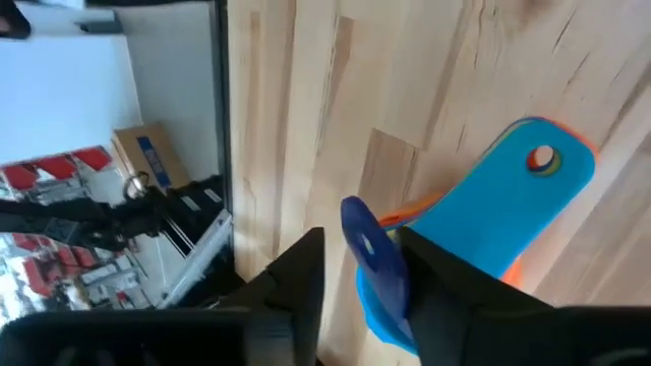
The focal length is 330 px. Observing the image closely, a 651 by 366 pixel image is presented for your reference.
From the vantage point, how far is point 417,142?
210 millimetres

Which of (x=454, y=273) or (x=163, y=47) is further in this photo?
(x=163, y=47)

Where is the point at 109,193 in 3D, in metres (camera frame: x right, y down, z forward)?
(-2.494, 0.112, 3.673)

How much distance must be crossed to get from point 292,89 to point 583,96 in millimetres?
201

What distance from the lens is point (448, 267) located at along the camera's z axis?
7.4 centimetres

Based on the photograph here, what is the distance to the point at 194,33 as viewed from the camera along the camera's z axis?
85.47 inches

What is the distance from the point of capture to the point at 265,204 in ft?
1.213

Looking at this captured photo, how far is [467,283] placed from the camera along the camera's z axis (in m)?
0.066

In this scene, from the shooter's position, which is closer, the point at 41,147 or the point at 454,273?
the point at 454,273

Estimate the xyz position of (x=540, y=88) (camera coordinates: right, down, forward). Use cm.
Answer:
(9.9, -4.5, 15.5)

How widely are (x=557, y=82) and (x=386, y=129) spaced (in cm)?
10.0

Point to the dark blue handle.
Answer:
(371, 253)

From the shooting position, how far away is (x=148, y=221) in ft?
2.010

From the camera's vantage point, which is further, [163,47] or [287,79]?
[163,47]

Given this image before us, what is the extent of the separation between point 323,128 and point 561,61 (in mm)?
163

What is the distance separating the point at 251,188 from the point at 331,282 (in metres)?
0.140

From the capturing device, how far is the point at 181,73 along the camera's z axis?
2.496 metres

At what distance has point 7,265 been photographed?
400.2 cm
